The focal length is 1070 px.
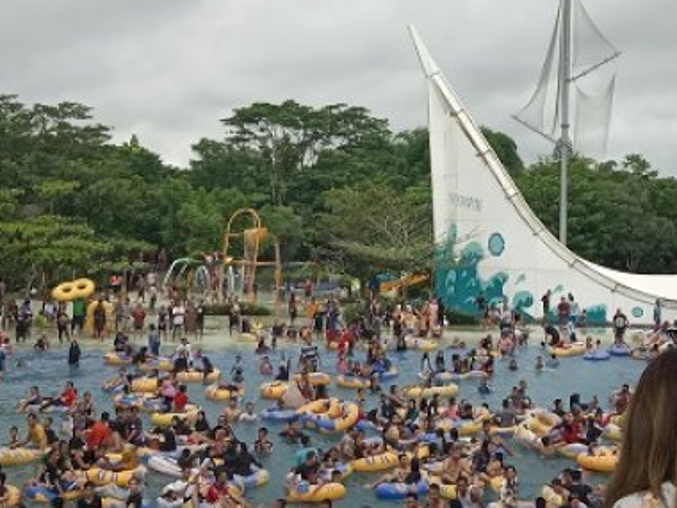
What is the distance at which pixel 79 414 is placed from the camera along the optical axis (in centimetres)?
2127

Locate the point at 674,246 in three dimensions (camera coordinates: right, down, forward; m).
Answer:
(17.36, -0.37, 55.13)

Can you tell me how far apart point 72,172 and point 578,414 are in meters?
35.6

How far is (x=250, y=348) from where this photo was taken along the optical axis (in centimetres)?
3402

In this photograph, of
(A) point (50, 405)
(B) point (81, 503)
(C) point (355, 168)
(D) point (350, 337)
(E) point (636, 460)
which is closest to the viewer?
(E) point (636, 460)

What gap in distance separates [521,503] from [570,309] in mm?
25565

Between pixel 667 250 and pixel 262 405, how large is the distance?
115ft

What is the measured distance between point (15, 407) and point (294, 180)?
41.6 metres

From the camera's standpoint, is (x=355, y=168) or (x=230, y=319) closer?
(x=230, y=319)

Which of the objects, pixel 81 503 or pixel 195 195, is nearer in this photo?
pixel 81 503

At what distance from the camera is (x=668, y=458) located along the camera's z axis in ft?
7.83

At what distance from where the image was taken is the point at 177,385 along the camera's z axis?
25.7 m

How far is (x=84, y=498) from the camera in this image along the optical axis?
53.0 feet

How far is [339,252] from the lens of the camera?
49045 mm

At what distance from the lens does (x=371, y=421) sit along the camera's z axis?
2235 cm

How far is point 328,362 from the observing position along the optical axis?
3211 cm

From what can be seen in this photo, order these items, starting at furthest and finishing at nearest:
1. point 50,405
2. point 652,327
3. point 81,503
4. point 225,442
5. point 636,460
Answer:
point 652,327
point 50,405
point 225,442
point 81,503
point 636,460

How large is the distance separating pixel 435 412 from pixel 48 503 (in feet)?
27.4

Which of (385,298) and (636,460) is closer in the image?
(636,460)

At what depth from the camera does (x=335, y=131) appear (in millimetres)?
70991

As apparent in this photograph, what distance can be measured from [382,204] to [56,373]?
22788mm

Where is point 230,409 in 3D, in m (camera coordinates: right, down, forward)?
(-2.37, 3.41, 23.86)

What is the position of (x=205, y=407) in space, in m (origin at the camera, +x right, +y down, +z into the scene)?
(-3.14, 3.62, 25.65)
